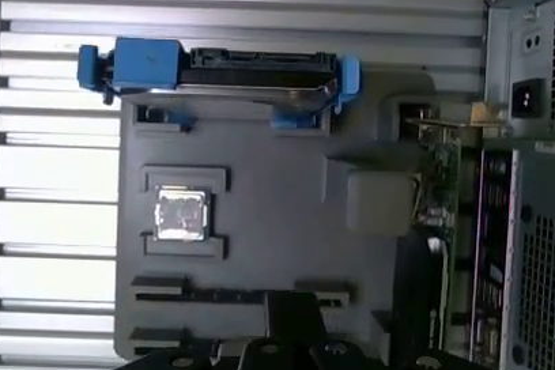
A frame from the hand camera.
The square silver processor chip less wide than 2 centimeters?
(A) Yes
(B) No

(B)

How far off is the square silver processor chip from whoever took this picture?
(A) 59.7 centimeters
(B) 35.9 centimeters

(B)

